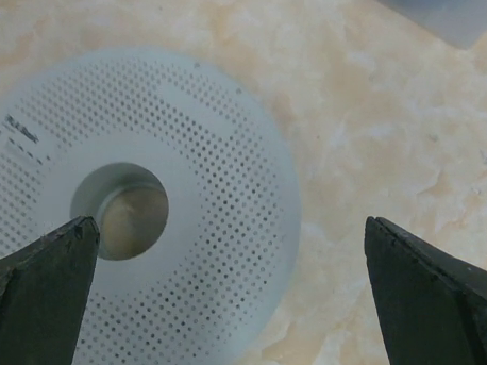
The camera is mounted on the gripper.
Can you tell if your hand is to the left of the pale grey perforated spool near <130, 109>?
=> no
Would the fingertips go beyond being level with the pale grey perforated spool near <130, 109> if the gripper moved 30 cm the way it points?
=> yes
